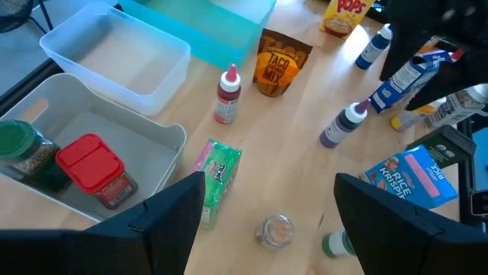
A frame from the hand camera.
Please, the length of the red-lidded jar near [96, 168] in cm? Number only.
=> 9.6
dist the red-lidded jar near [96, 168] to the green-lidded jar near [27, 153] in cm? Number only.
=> 6.1
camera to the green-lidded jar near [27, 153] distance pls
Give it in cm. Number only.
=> 24.1
